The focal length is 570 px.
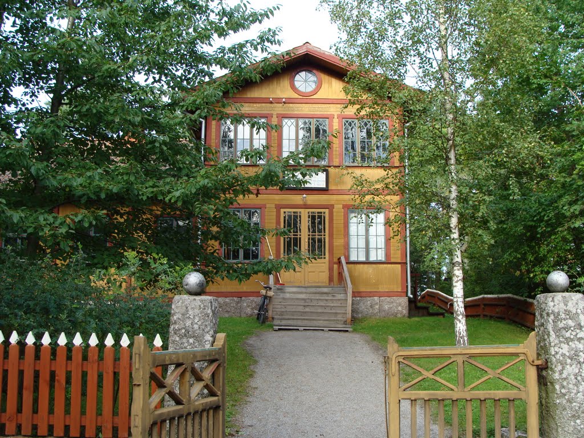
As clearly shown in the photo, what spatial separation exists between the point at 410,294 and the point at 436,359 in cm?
741

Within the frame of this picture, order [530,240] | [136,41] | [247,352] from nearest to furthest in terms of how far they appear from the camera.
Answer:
[136,41]
[247,352]
[530,240]

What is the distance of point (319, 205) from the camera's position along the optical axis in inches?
725

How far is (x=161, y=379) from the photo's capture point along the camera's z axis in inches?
161

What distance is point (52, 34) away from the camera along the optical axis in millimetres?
8750

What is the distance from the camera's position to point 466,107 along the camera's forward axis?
1252 centimetres

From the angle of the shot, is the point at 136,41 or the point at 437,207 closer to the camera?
the point at 136,41

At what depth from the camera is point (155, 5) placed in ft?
32.0

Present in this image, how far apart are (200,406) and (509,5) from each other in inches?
440

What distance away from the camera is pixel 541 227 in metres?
14.5

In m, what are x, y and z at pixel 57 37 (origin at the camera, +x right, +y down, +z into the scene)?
(-3.56, -2.75, 8.67)

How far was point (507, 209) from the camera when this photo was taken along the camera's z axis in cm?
1583

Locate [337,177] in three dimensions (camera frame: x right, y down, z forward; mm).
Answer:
(1455, -1345, 18344)

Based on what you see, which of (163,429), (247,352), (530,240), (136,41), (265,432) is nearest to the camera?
(163,429)

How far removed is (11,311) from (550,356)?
17.7ft

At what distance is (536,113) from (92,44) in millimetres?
14275

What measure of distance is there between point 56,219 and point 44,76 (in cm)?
292

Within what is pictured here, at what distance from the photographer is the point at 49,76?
30.9 ft

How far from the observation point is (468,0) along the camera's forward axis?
41.7ft

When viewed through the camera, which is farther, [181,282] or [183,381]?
[181,282]

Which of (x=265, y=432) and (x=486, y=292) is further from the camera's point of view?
(x=486, y=292)

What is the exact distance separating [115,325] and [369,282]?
12.5 m

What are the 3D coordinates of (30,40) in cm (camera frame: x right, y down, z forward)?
(-421, -288, 920)
